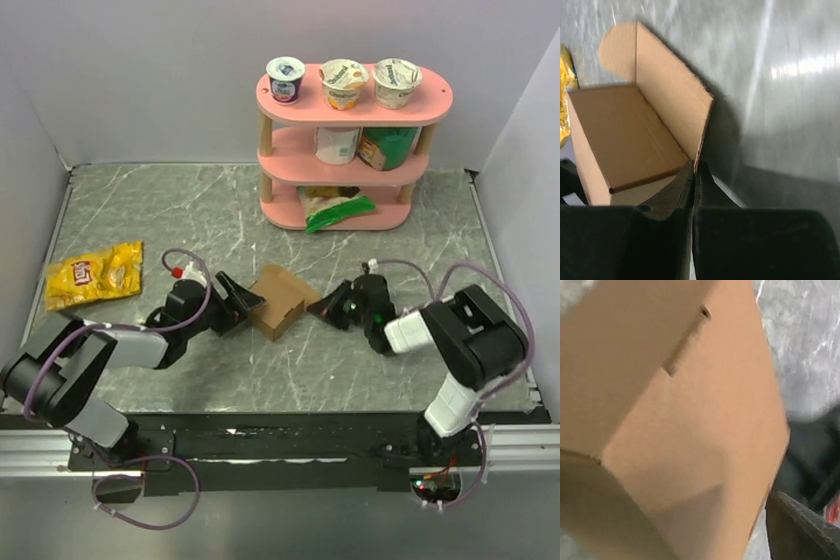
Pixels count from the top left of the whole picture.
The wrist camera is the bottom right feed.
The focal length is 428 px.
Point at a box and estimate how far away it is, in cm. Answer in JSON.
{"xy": [642, 402], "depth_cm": 12.0}
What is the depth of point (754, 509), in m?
0.20
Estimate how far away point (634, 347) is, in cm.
13.7
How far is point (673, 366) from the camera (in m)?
0.13
